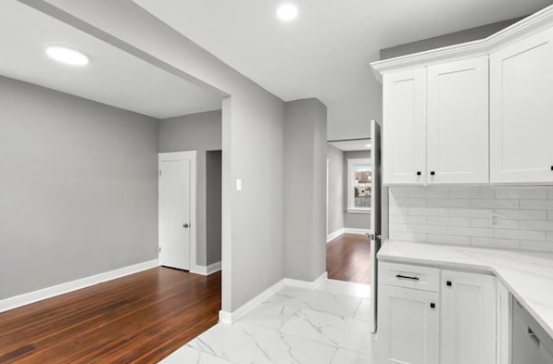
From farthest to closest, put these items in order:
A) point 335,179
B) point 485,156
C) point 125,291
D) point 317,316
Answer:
1. point 335,179
2. point 125,291
3. point 317,316
4. point 485,156

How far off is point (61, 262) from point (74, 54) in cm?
269

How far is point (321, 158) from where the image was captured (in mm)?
4060

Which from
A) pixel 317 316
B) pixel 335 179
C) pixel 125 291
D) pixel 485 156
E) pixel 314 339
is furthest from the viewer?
pixel 335 179

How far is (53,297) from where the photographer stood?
3554mm

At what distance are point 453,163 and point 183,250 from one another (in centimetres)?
426

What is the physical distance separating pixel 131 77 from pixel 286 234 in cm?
276

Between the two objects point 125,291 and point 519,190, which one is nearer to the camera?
point 519,190

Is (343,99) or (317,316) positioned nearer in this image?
(317,316)

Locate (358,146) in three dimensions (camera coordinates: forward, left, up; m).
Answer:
(8.13, -2.37, 1.02)

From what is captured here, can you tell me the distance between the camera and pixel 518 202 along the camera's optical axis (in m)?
2.12

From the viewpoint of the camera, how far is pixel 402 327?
1.89 m

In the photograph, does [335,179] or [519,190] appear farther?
[335,179]

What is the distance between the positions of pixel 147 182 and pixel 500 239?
193 inches

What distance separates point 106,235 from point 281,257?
2.69 m

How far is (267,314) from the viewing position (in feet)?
10.0

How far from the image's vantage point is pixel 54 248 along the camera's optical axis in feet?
11.9

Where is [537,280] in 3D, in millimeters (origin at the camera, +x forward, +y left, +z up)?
(1424, -1343, -505)

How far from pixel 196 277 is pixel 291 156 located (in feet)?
8.09

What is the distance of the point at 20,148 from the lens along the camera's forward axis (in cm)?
337

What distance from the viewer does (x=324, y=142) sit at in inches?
163

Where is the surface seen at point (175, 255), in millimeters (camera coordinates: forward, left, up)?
(4945, 1794, -1303)

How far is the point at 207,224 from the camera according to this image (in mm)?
4771
